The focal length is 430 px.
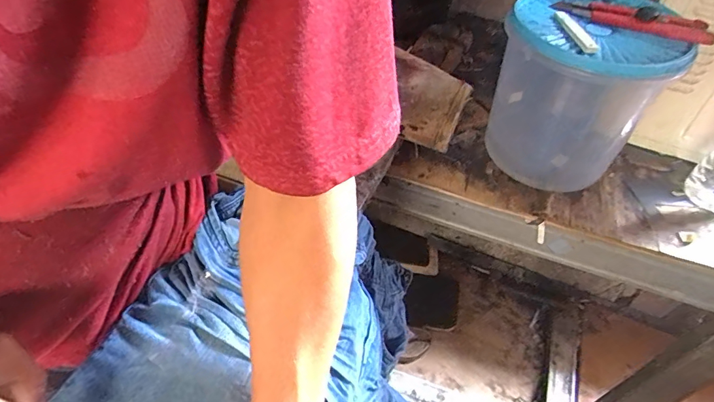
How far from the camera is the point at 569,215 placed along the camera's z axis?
0.513 meters

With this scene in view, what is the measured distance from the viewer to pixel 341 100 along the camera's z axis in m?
0.246

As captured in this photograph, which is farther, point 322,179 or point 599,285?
point 599,285

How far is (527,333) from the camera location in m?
1.237

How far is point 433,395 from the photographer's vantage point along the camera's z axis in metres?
1.147

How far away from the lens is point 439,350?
125.2 centimetres

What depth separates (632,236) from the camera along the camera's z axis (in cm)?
50.9

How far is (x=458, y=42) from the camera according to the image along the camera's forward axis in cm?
73.1

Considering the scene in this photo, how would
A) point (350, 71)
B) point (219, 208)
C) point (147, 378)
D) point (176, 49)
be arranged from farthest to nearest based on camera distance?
point (219, 208), point (147, 378), point (350, 71), point (176, 49)

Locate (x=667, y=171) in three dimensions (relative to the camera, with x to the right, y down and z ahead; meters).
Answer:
(0.435, -0.042, 0.586)

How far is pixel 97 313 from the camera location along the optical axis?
0.381 m

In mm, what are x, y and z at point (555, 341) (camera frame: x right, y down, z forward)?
(558, 393, 1201)

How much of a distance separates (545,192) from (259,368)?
41.1 cm

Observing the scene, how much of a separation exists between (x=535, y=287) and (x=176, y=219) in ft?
3.897

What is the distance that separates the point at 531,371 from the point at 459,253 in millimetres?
384

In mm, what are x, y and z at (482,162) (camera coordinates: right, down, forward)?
(173, -53, 586)

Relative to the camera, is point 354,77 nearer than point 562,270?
Yes

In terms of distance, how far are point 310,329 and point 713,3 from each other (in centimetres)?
54.4

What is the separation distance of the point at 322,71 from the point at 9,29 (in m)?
0.129

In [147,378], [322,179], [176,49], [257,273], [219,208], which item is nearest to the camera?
[176,49]

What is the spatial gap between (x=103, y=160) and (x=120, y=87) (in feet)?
0.140

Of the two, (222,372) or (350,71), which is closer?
(350,71)

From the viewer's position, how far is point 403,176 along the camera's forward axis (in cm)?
58.7
